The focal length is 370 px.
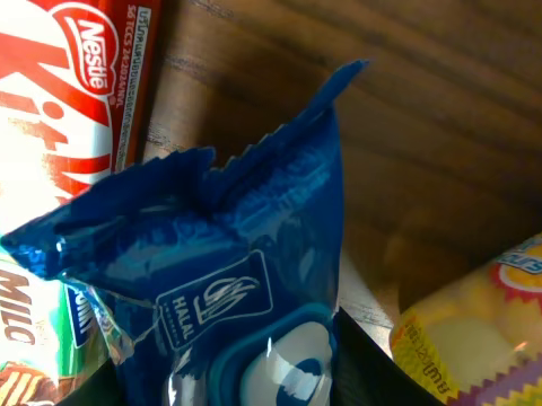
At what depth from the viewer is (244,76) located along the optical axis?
7.1cm

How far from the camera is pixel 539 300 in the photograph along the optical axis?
0.073m

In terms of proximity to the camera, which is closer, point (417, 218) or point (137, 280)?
point (137, 280)

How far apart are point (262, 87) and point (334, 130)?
18mm

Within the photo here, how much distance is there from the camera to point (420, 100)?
0.079 metres

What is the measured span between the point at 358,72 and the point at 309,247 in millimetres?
36

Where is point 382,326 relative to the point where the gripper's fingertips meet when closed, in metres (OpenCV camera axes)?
(0.041, 0.002, 0.017)

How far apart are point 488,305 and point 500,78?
4.7 cm

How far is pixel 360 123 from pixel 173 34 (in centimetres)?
4.2

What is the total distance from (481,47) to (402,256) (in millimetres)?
51

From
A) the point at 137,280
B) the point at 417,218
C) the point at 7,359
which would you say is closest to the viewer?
the point at 137,280

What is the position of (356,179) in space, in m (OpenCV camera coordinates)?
(0.019, -0.005, 0.085)

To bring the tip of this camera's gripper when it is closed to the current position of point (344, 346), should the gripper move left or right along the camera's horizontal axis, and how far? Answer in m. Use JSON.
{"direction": "right", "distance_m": 0.022}

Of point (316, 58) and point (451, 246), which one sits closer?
point (316, 58)

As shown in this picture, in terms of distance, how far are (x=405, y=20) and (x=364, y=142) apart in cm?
2.4

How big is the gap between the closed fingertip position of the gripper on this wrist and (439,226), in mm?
58

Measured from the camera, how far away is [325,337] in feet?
0.214

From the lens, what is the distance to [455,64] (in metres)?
0.076

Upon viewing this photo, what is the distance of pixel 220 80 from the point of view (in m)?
0.071

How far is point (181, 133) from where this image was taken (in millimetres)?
75

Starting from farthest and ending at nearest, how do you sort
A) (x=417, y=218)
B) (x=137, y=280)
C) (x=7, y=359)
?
(x=417, y=218), (x=7, y=359), (x=137, y=280)

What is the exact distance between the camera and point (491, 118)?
0.271ft

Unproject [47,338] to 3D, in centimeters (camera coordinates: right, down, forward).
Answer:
(-4.5, 2.7, 7.0)

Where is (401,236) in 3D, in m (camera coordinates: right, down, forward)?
(0.032, 0.008, 0.095)

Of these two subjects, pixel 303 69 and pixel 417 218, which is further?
pixel 417 218

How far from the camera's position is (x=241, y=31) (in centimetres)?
6.7
